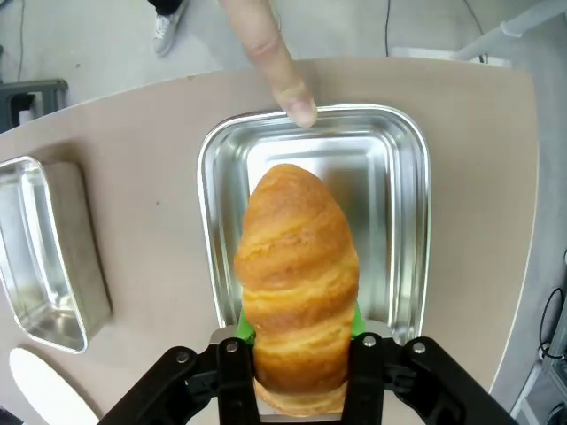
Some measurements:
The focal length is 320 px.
Straight-line distance, the spot at pixel (143, 298) to the spot at pixel (359, 235)?
[A] 197 millimetres
[B] 99 millimetres
Answer: A
The spot at pixel (346, 166) to the spot at pixel (163, 228), how far?
[A] 97 millimetres
[B] 63 millimetres
[C] 151 millimetres
Answer: C
Compute the depth of the spot at pixel (143, 298) in camera coordinates.
[A] 155 millimetres
[B] 89 millimetres
[C] 468 millimetres
[D] 269 millimetres
Answer: D
Find the distance between the spot at pixel (318, 56) and the camera.
[A] 927 millimetres
[B] 532 millimetres
Answer: A
is the spot at pixel (346, 166) nearer to camera compared to the spot at pixel (114, 209)
[A] No
[B] Yes
Answer: B
How much distance separates the camera from the spot at pixel (359, 235)?
[A] 734 millimetres
[B] 223 millimetres
[C] 405 millimetres
Answer: B
which is deeper the spot at pixel (252, 238) or the spot at pixel (163, 228)
[A] the spot at pixel (163, 228)
[B] the spot at pixel (252, 238)
Answer: A
What's the spatial distance between the spot at pixel (252, 238) and the spot at pixel (318, 56)?
[A] 684 millimetres
[B] 981 millimetres
[C] 2018 millimetres
[D] 1407 millimetres
Answer: B
